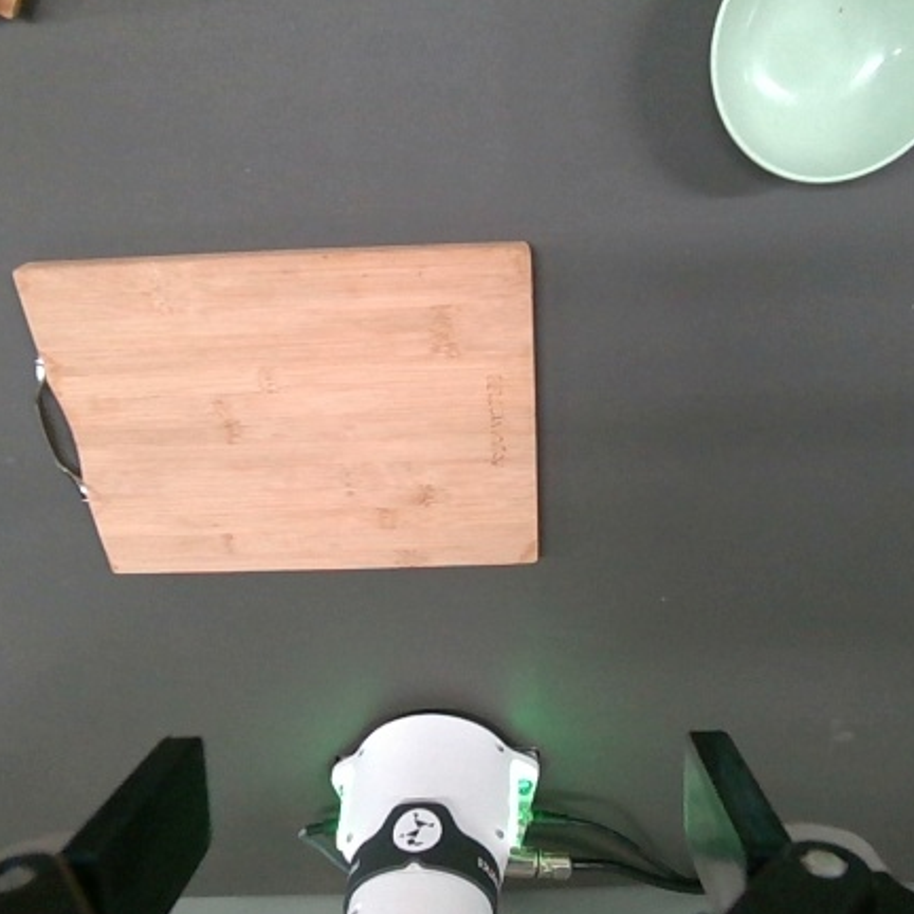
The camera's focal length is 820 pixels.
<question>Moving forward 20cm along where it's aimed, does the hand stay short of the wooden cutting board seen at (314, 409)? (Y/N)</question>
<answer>Y.</answer>
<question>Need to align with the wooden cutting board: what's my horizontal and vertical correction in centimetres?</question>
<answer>Correction is 11.9cm to the left and 7.3cm up.</answer>
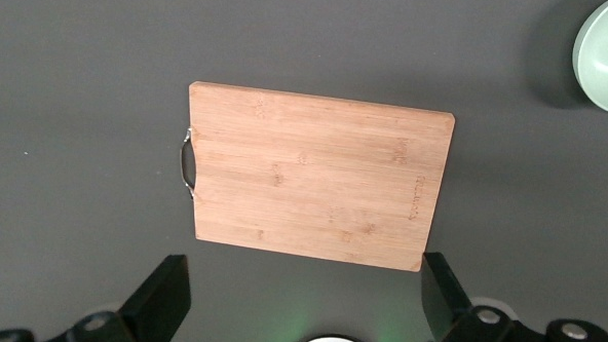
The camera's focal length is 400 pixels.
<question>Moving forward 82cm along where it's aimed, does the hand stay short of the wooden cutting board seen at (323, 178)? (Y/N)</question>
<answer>N.</answer>
